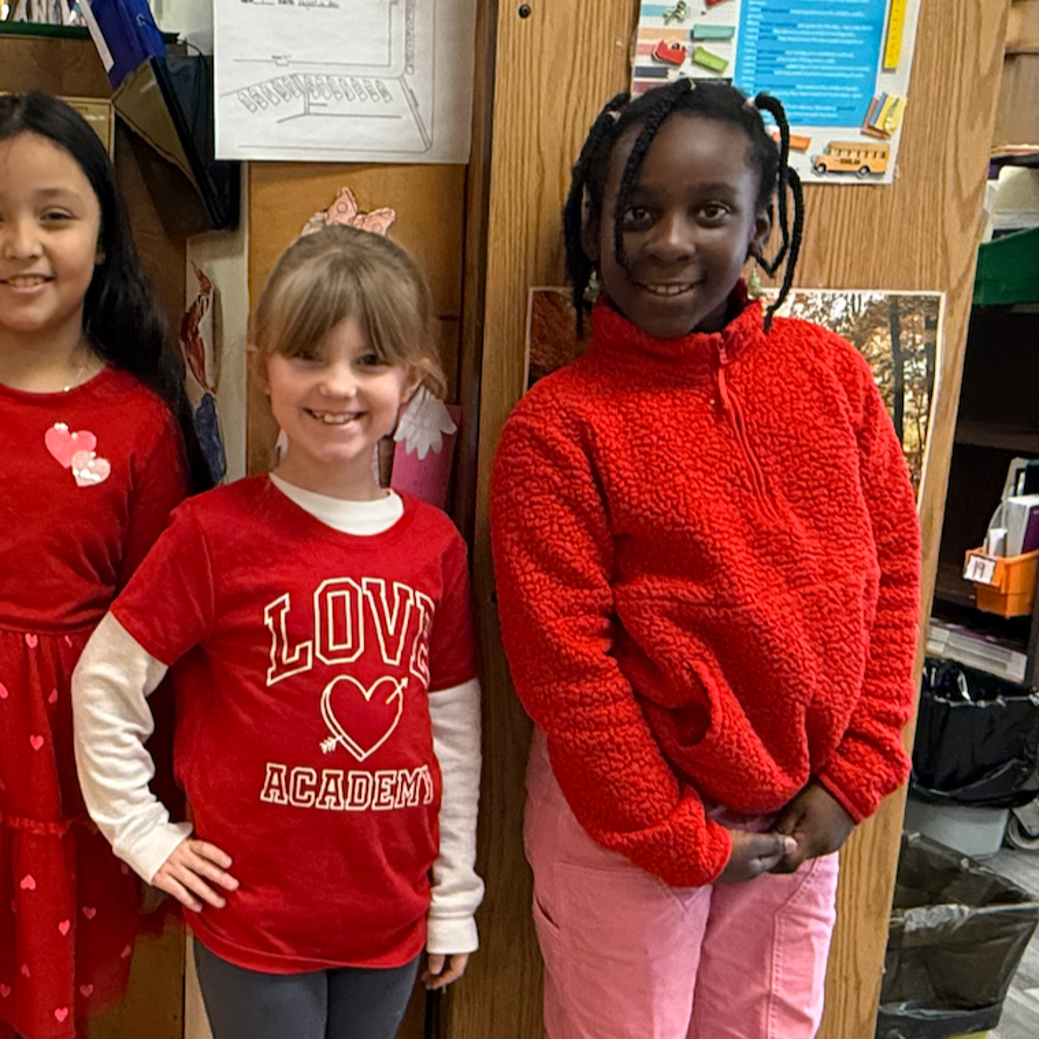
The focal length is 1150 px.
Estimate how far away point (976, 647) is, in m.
2.926
